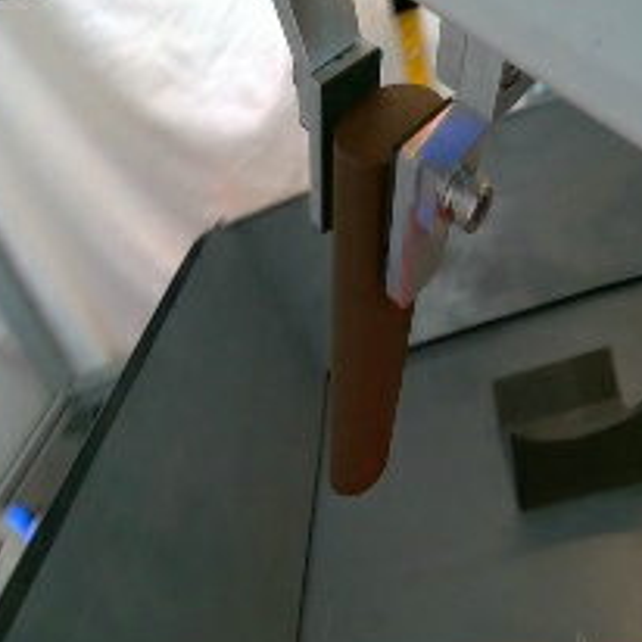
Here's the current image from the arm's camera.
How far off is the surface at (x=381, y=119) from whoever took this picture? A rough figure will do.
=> 0.13 metres
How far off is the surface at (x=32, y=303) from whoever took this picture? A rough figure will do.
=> 0.97 metres
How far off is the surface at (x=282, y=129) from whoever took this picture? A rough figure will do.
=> 0.77 metres
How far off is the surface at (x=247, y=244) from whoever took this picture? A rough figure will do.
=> 0.74 metres
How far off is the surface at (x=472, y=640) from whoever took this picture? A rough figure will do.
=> 0.38 metres
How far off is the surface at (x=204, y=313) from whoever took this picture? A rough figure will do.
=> 0.60 metres
